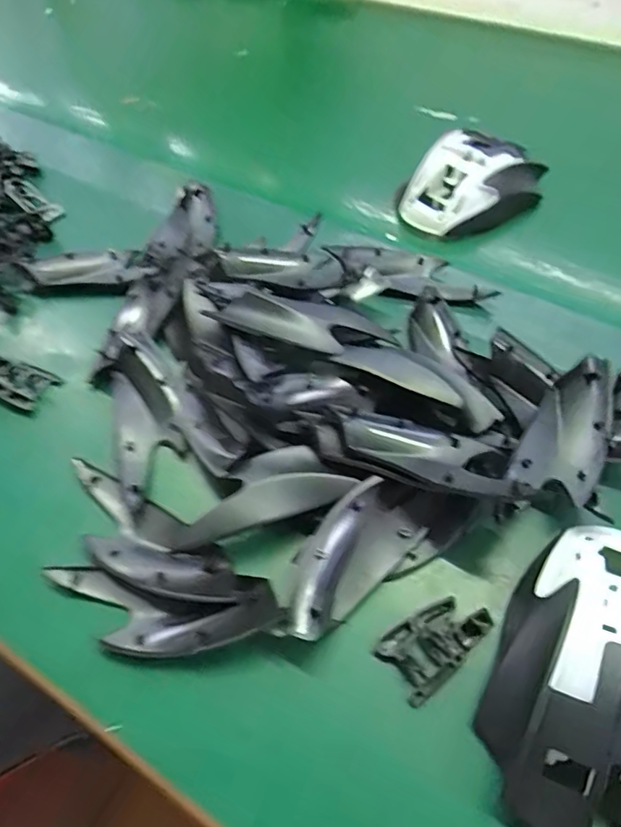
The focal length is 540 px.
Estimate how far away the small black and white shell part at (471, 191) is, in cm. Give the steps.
Edge pixels: (397, 198), (541, 198)
Physical span: about 9.8 cm
Span in the image = 541 - 397 = 144 px
Distance = focal length * physical span / span in the image = 540 * 9.8 / 144 = 36.8 cm
